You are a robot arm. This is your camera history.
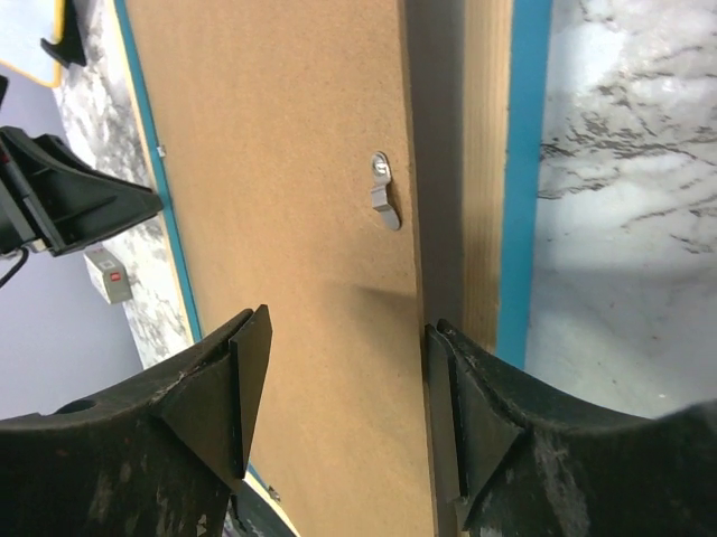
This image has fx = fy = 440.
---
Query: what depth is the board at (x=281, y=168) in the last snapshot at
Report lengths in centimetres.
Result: 19.3 centimetres
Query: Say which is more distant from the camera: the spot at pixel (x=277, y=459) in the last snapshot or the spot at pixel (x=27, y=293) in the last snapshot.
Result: the spot at pixel (x=27, y=293) in the last snapshot
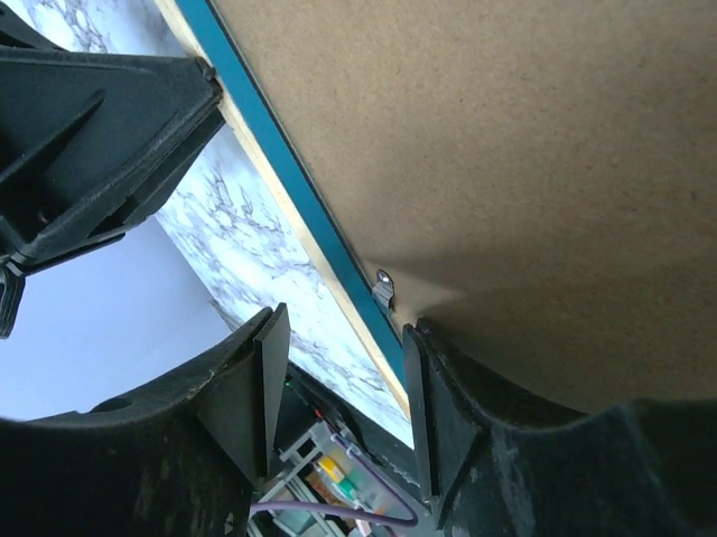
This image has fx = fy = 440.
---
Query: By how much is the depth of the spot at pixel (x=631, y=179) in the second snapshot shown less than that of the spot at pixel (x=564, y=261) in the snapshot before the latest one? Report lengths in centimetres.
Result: 7.7 centimetres
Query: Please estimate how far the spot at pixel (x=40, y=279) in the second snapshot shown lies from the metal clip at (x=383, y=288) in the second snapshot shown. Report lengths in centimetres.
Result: 60.7 centimetres
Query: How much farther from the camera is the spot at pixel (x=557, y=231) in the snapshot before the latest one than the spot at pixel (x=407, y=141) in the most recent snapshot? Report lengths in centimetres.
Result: 4.5 centimetres
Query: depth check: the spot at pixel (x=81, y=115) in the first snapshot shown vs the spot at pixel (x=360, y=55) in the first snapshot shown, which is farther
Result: the spot at pixel (x=81, y=115) in the first snapshot shown
